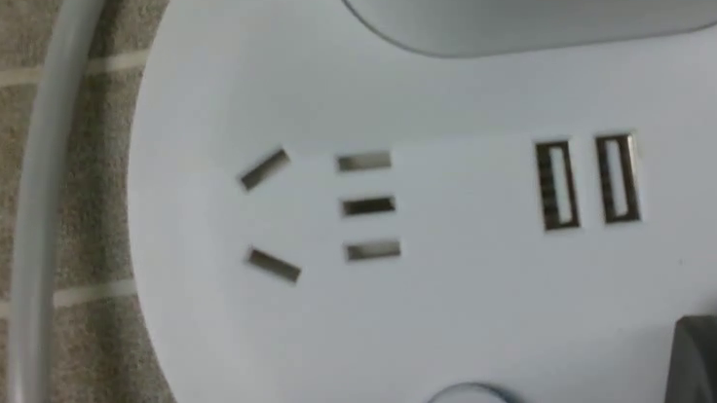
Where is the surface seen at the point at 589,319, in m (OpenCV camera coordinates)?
(0.032, 0.016, 0.121)

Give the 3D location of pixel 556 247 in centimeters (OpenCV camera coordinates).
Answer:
(2.8, 0.6, 12.1)

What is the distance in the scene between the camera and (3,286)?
0.15 m

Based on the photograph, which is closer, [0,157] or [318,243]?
[318,243]

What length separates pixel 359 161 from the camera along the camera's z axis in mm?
123

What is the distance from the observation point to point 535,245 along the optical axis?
12.1 cm

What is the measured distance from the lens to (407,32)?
0.370 feet

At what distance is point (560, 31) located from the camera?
4.29 inches

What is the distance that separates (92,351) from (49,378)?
0.037ft

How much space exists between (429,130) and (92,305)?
0.231ft

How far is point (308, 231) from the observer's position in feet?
0.41

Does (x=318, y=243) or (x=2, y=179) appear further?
(x=2, y=179)

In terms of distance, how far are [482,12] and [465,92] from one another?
0.03 metres

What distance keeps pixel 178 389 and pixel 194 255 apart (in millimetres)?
19

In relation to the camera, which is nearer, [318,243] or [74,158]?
[318,243]

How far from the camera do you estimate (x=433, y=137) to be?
0.402 feet

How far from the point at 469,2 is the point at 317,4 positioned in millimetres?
39

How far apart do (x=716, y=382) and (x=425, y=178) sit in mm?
46

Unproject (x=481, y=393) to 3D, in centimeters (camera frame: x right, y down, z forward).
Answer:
(1.7, 2.6, 12.0)

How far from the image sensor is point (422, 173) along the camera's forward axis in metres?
0.12

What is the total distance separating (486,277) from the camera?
0.12 metres
